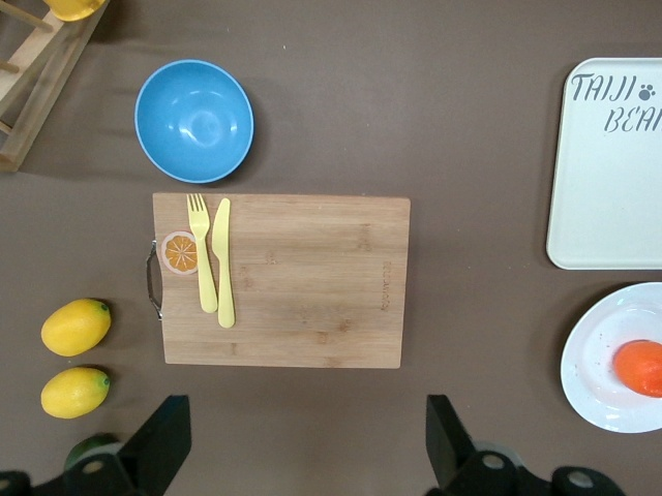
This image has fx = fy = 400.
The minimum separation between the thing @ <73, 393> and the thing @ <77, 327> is 0.030 m.
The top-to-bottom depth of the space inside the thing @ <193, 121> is 0.040 m.
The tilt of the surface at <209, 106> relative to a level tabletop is 12°.
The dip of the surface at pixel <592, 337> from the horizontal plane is 13°.
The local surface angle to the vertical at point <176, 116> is 60°.
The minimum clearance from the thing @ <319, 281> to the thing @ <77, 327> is 0.062 m.
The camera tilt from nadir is 12°.
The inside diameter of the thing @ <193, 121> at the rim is 0.123 m.
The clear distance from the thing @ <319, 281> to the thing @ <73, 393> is 0.078 m.
